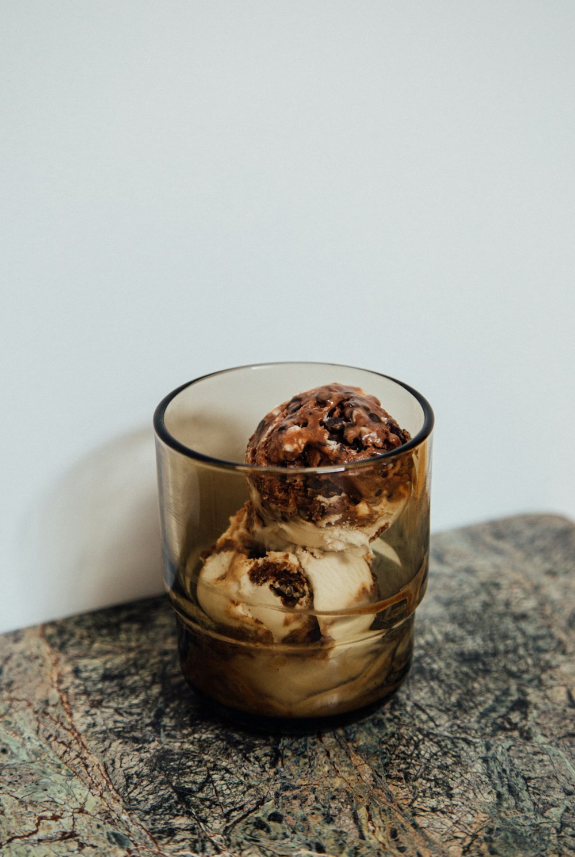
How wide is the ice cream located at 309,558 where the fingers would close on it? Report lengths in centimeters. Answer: Somewhere near 6.0 centimeters.
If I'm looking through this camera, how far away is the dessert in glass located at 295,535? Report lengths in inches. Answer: Close to 13.7 inches.
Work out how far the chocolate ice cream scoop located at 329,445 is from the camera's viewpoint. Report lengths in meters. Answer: About 0.349 meters from the camera.
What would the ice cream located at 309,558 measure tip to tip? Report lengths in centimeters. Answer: Looks like 9.7 centimeters.
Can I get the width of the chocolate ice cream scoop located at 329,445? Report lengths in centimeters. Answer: Probably around 4.7 centimeters.
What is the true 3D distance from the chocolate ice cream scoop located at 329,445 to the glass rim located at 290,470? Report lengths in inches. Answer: It comes to 0.9 inches.
